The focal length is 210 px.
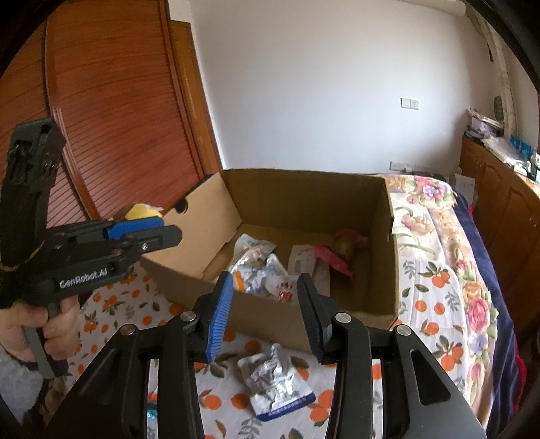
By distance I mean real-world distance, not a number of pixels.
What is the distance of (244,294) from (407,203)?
996mm

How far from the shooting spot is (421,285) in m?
0.242

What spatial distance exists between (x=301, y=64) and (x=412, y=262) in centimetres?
182.3

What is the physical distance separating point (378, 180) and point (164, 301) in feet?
1.304

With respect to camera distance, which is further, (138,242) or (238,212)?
(238,212)

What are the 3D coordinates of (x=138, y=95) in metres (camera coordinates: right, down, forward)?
(-0.587, -0.597, 0.695)

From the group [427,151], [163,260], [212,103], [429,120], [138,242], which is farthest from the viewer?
[212,103]

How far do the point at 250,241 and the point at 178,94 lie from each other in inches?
39.81

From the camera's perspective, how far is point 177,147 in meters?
0.998

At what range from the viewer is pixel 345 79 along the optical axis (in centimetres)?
134.8

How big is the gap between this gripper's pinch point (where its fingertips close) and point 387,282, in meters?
0.117

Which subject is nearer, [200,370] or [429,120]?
[200,370]

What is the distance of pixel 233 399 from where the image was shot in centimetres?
17.4

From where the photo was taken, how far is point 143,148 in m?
0.801

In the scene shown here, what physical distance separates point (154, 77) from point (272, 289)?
1.105m

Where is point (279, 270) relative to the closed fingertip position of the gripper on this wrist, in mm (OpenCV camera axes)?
(20, 28, 154)

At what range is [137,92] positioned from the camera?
687 millimetres

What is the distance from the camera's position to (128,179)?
0.752 metres

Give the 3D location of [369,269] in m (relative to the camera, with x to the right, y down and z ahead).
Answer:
(0.160, 0.071, 0.283)

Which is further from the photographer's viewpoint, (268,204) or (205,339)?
(268,204)

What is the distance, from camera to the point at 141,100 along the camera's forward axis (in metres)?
0.723

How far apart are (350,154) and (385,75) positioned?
84.7cm

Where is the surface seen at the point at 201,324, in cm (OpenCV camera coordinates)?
(-2.6, 4.2, 7.7)

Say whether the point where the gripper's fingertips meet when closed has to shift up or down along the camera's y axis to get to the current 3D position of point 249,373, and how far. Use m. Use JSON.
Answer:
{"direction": "down", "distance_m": 0.132}

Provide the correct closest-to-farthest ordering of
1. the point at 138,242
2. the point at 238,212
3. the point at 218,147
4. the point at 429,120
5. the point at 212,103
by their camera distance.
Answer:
the point at 138,242 < the point at 238,212 < the point at 429,120 < the point at 212,103 < the point at 218,147

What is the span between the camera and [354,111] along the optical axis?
1489 mm

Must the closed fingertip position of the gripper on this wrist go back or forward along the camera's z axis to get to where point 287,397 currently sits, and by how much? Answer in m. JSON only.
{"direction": "forward", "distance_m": 0.030}
